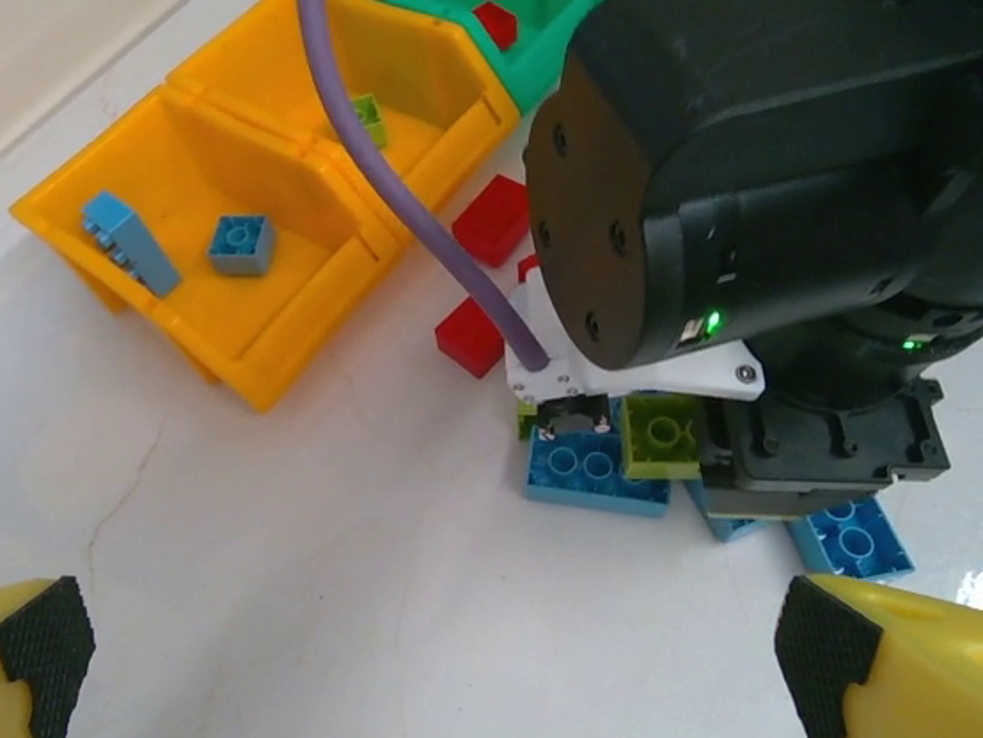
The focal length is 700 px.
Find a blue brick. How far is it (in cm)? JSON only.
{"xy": [850, 540], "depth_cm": 29.4}
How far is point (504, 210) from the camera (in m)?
0.40
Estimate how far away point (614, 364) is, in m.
0.14
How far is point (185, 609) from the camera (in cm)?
33.5
